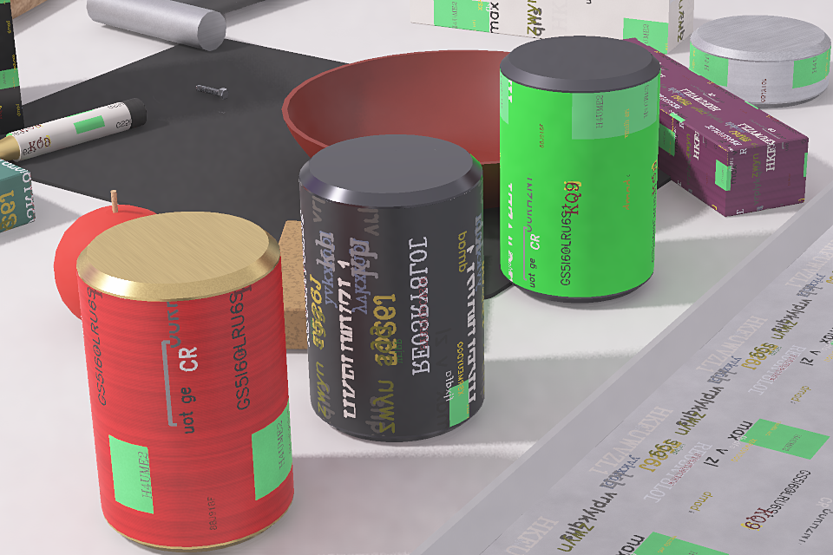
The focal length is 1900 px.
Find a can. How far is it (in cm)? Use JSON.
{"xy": [187, 379], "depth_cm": 67.2}
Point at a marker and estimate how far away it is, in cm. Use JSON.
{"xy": [73, 130], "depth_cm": 109.0}
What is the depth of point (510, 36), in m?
1.282
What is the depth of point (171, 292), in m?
0.659
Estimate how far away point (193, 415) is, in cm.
67.8
